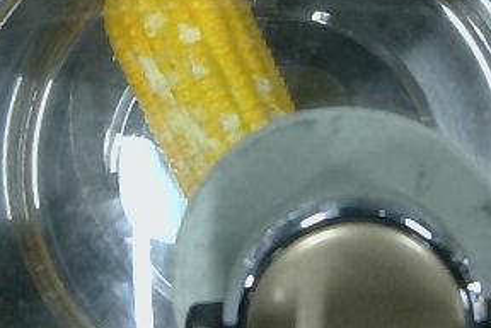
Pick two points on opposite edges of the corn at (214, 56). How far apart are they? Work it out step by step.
Physical size ≈ 4.6 cm
Opposite edges: (136, 94), (261, 35)
Apparent size = √((261 − 136)² + (94 − 35)²) = 138 px
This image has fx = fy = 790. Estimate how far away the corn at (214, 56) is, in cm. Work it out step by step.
Distance = focal length × physical size ÷ apparent size = 790 × 4.6 ÷ 138 = 26.3 cm
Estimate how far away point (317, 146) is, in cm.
15.3
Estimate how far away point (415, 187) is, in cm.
15.3
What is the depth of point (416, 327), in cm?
13.1
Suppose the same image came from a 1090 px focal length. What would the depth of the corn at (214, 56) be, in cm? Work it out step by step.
Distance = focal length × physical size ÷ apparent size = 1090 × 4.6 ÷ 138 = 36.3 cm
